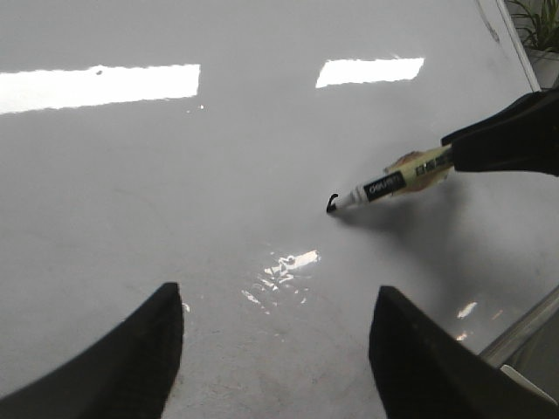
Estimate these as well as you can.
Taking the short hooked black stroke at (x=330, y=202) as zero, is the gripper's sideways error toward the camera's right or left? -> left
Say the marker at (x=389, y=185) is blown leftward. Does it drift toward the edge or the middle of the image? -> the middle
